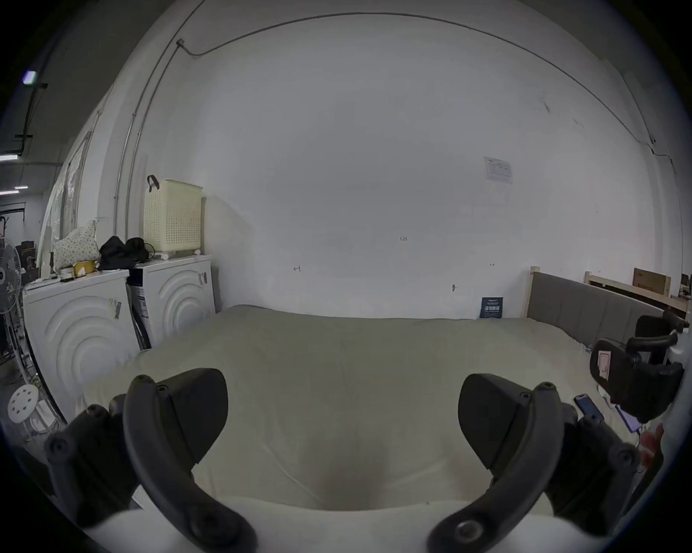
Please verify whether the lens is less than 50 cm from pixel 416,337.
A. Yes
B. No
B
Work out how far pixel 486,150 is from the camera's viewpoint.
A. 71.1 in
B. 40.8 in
B
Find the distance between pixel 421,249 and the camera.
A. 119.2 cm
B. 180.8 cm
A
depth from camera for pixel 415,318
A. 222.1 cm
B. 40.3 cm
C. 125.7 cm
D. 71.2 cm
C
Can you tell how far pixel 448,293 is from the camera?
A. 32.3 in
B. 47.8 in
B
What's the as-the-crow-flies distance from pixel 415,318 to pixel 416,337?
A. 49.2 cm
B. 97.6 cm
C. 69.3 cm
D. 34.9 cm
D
